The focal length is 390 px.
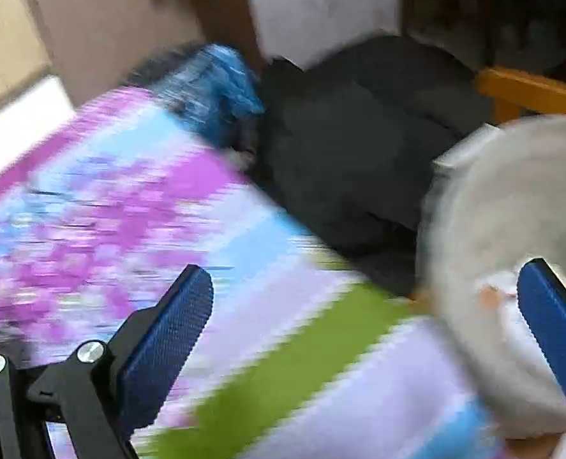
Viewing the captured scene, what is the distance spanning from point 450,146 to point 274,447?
2.545 ft

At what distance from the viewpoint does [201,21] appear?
120.3cm

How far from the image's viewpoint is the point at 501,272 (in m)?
0.406

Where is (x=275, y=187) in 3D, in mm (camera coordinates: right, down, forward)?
(-18, -104, 977)

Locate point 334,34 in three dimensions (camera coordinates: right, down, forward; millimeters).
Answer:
(165, -687, 1250)

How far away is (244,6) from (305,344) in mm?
1043

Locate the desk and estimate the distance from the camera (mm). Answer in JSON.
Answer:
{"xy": [108, 215], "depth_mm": 350}

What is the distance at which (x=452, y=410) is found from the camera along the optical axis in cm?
19.0

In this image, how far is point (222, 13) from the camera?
107.9 cm

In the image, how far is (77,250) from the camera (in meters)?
0.330

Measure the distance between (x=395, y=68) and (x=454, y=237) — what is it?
986mm

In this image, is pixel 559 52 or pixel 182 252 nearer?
pixel 182 252

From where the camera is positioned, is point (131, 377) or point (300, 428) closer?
point (131, 377)

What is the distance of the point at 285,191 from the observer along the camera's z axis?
912mm

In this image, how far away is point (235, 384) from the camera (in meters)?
0.230

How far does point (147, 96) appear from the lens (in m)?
0.480

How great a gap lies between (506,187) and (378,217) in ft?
1.526

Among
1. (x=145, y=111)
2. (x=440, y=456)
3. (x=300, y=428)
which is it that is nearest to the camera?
(x=440, y=456)
